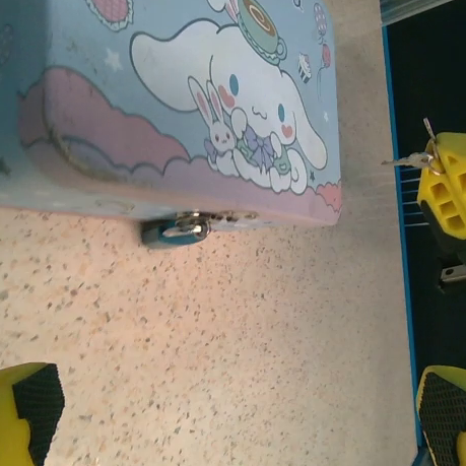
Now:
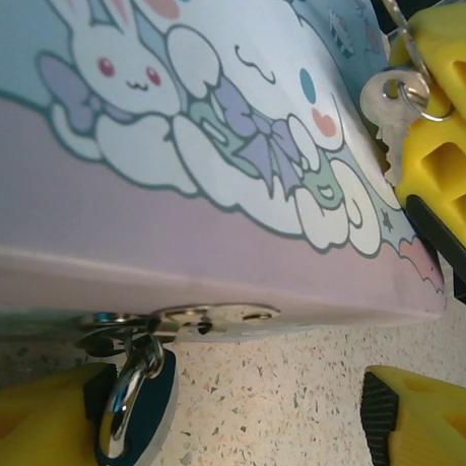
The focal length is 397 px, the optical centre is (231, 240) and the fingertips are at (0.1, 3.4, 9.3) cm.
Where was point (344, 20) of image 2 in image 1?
[308, 56]
